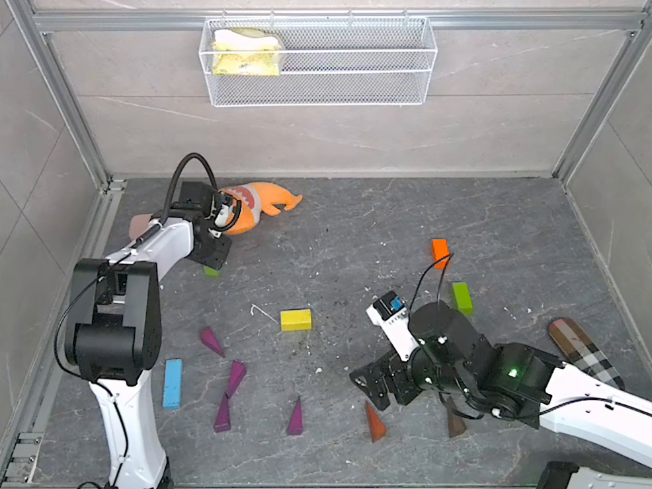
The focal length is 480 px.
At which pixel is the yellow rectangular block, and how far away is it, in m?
(302, 320), 0.951 m
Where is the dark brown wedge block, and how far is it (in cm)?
(457, 424), 82.0 cm
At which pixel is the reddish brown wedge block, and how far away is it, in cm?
(377, 428), 82.4 cm
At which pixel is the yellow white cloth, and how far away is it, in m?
(237, 51), 0.884 m
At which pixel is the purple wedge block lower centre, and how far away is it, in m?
(296, 422), 0.832 m
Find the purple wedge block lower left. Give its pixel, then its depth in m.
(223, 423), 0.827 m
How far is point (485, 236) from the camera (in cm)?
111.2
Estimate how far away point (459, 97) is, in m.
1.098
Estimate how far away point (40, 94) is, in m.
1.015
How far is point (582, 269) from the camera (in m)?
1.054
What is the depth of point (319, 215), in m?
1.151
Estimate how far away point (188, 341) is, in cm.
94.4
